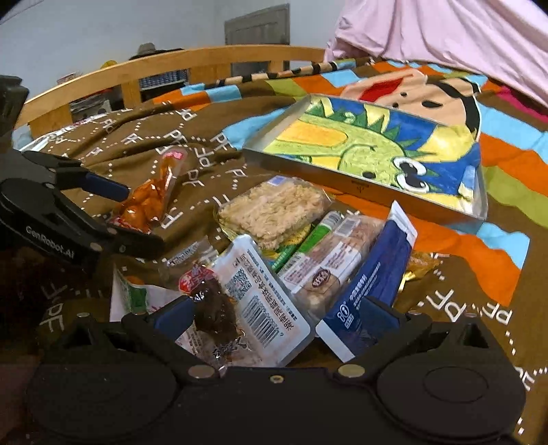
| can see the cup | No. |
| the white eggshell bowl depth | Not in this picture. |
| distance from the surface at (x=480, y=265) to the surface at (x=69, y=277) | 0.40 meters. |
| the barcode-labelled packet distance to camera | 0.16 meters. |
